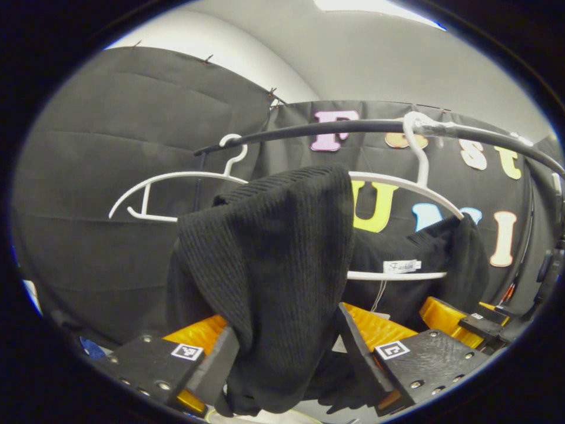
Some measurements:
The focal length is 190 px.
Input: From where the camera sits, does pixel (338,195) lie nearer than pixel (290,121)? Reply YES or NO.
Output: YES
Input: Pick the nearer of pixel (298,116) and pixel (355,84).
Output: pixel (298,116)
Input: Please determine how far apart pixel (338,195) and pixel (298,116) are. No need to be exact.
Output: 52in
Input: How much distance separates the camera from pixel (349,284)? No need to be exact.
Output: 7in
Input: what depth is pixel (359,185) at
No need to be exact.
Output: 36in
